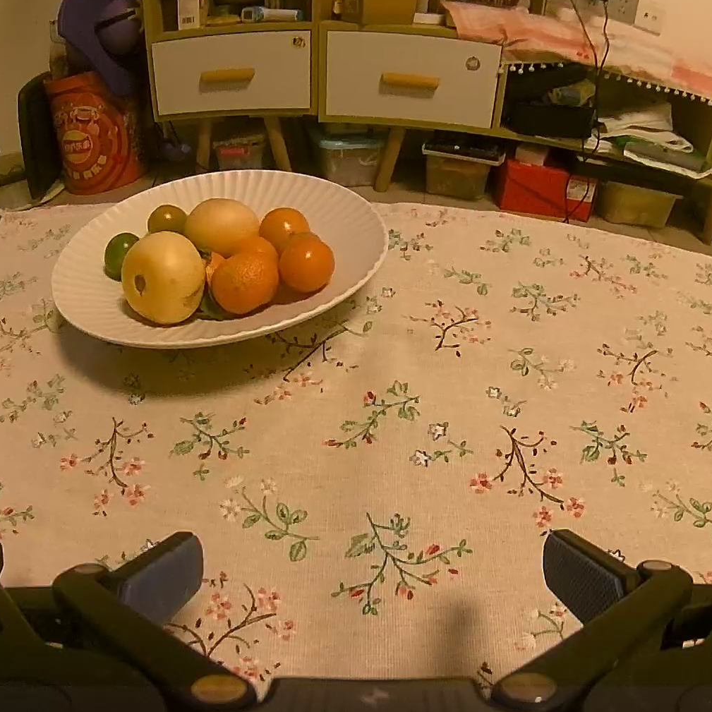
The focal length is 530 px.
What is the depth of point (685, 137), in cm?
98.0
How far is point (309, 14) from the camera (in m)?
0.888
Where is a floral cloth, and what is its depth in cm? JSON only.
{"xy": [370, 468], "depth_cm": 23.9}
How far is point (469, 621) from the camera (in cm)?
18.9
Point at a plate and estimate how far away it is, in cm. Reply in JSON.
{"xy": [88, 299], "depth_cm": 27.4}
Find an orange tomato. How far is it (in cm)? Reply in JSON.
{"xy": [308, 258], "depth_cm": 27.1}
